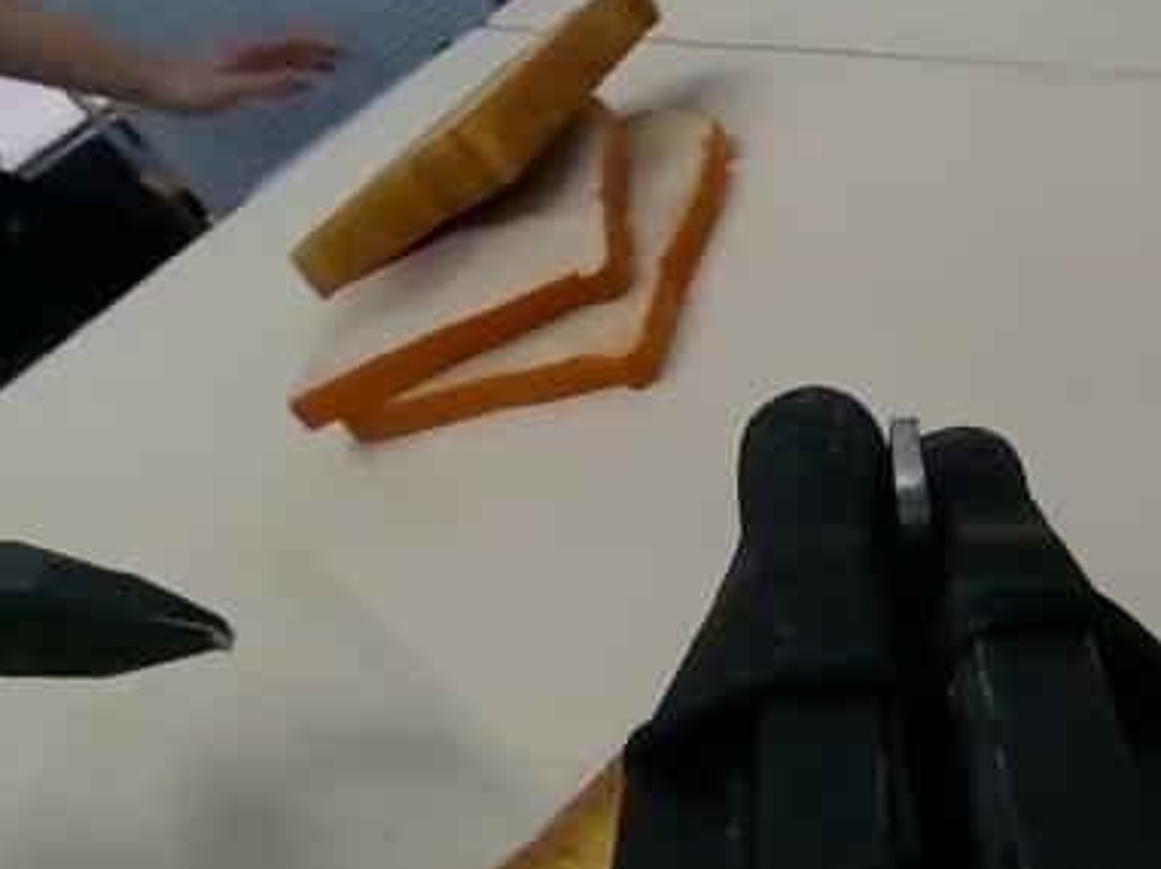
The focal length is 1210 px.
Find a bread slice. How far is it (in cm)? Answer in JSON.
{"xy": [479, 150], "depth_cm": 33.9}
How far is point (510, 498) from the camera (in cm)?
30.6
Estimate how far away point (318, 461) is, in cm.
36.5
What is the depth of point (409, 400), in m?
0.34
